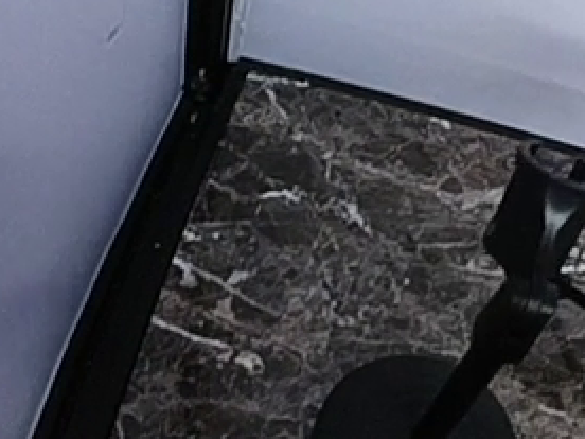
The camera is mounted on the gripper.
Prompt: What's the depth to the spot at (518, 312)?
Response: 0.250 meters

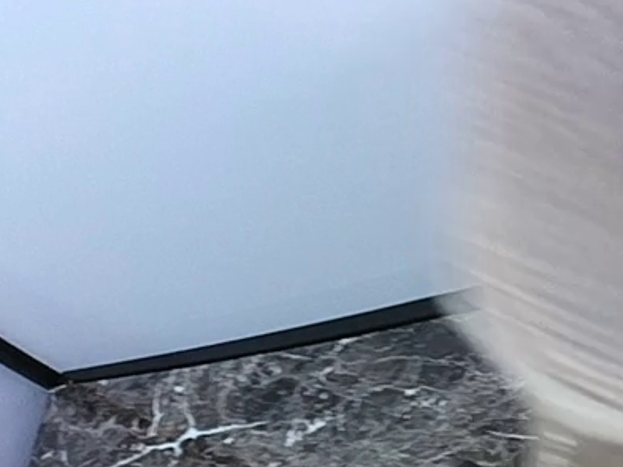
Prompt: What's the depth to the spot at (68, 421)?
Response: 0.697 meters

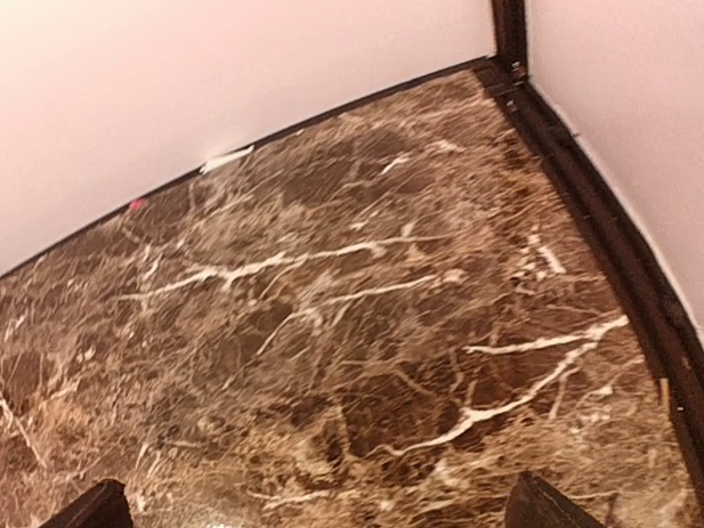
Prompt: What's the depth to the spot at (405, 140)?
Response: 0.408 meters

